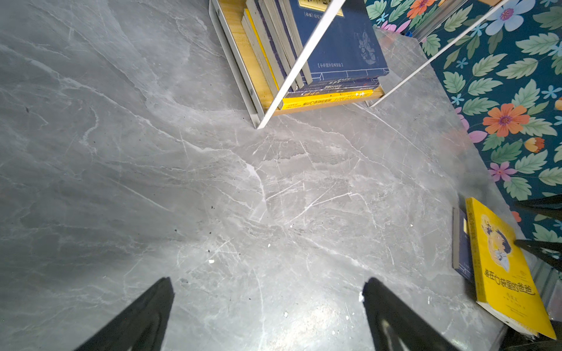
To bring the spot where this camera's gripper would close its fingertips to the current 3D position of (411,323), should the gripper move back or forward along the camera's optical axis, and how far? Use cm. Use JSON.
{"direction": "back", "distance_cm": 2.9}

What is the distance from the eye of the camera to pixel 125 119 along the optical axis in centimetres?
22.2

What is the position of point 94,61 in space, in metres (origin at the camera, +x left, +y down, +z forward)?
(0.202, -0.127, 0.228)

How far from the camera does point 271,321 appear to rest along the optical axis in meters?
0.22

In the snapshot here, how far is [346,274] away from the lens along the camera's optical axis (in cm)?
27.6

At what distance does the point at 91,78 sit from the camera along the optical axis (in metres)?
0.22

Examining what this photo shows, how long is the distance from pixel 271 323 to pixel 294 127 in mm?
253

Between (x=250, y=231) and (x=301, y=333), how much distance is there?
0.12m

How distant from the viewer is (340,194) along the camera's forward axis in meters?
0.32

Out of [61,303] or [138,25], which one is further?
[138,25]

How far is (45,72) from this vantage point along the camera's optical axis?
20.4 cm

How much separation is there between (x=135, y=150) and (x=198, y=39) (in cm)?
19.0

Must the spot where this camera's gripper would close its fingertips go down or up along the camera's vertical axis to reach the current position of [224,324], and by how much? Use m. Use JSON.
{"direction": "down", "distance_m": 0.089}

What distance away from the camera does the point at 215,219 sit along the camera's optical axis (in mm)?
228

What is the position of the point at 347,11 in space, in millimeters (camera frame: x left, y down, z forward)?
(-119, -236, 296)

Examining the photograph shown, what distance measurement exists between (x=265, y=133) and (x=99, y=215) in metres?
0.21

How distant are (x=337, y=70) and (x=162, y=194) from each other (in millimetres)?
258

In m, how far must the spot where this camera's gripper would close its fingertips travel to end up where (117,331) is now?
0.06

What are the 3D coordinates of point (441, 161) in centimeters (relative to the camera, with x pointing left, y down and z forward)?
(-42.5, -3.7, 48.3)

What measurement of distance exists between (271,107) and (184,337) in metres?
0.24

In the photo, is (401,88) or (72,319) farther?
(401,88)

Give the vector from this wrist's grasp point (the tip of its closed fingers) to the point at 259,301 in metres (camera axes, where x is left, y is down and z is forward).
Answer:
(0.010, 0.079, 0.126)

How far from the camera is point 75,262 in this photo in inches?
6.71

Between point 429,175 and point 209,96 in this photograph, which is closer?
point 209,96

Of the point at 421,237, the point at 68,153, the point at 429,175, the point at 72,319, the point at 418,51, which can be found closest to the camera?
the point at 72,319

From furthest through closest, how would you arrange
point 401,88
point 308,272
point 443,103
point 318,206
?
point 443,103
point 401,88
point 318,206
point 308,272

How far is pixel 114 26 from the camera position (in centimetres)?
25.0
